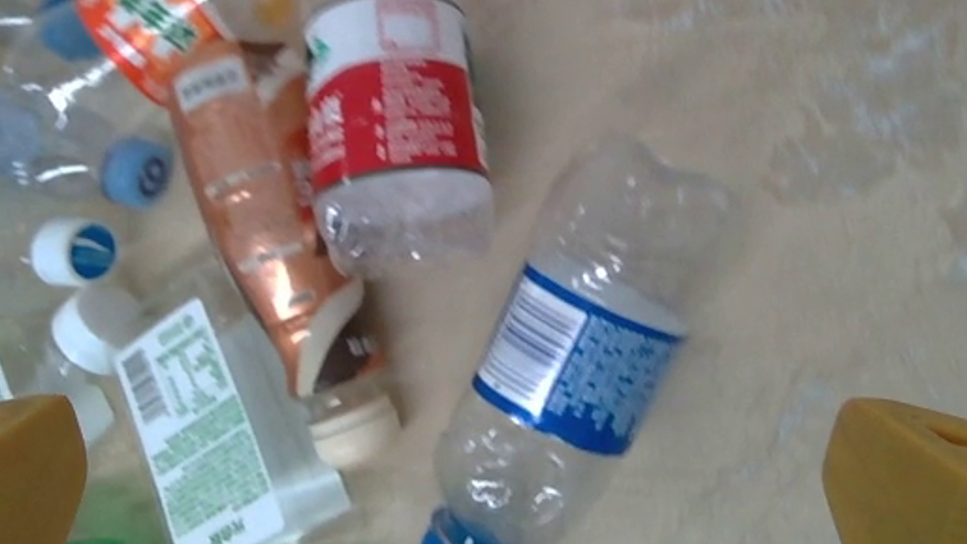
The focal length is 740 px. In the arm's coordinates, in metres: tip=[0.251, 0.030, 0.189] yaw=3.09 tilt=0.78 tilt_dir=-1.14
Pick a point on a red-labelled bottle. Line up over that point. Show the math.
Red-labelled bottle: at (396, 83)
Spot straight below the gripper: (649, 368)
Gap right in the picture ≈ -0.073 m
Gap up in the picture ≈ 0.089 m
Picture right, in the arm's axes = (cos(yaw), sin(yaw)) = (cos(3.09), sin(3.09)) = (-0.999, 0.052)
Picture up, in the arm's axes = (-sin(yaw), cos(yaw)) = (-0.052, -0.999)
Move = gap right · picture right + gap up · picture up = -0.073 · (-0.999, 0.052) + 0.089 · (-0.052, -0.999) = (0.068, -0.093) m
New position = tip + move = (0.251, 0.030) + (0.068, -0.093) = (0.319, -0.063) m
Length of the move = √(0.068² + (-0.093)²) = 0.115 m
Lined up before moving (within 0.02 m)? 0.115 ≥ 0.02, so no
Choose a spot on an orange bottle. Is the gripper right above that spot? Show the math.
Orange bottle: at (245, 198)
Spot straight below the gripper: (649, 368)
Gap right in the picture ≈ -0.139 m
Gap up in the picture ≈ 0.057 m
Picture right, in the arm's axes = (cos(yaw), sin(yaw)) = (cos(3.09), sin(3.09)) = (-0.999, 0.052)
Picture up, in the arm's axes = (-sin(yaw), cos(yaw)) = (-0.052, -0.999)
Move = gap right · picture right + gap up · picture up = -0.139 · (-0.999, 0.052) + 0.057 · (-0.052, -0.999) = (0.136, -0.064) m
New position = tip + move = (0.251, 0.030) + (0.136, -0.064) = (0.387, -0.034) m
Length of the move = √(0.136² + (-0.064)²) = 0.150 m
Lined up (within 0.02 m)? 0.150 ≥ 0.02, so no
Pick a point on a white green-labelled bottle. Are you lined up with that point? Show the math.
White green-labelled bottle: at (198, 452)
Spot straight below the gripper: (649, 368)
Gap right in the picture ≈ -0.169 m
Gap up in the picture ≈ -0.036 m
Picture right, in the arm's axes = (cos(yaw), sin(yaw)) = (cos(3.09), sin(3.09)) = (-0.999, 0.052)
Picture up, in the arm's axes = (-sin(yaw), cos(yaw)) = (-0.052, -0.999)
Move = gap right · picture right + gap up · picture up = -0.169 · (-0.999, 0.052) + (-0.036) · (-0.052, -0.999) = (0.171, 0.027) m
New position = tip + move = (0.251, 0.030) + (0.171, 0.027) = (0.422, 0.057) m
Length of the move = √(0.171² + 0.027²) = 0.173 m
Lined up (within 0.02 m)? 0.173 ≥ 0.02, so no
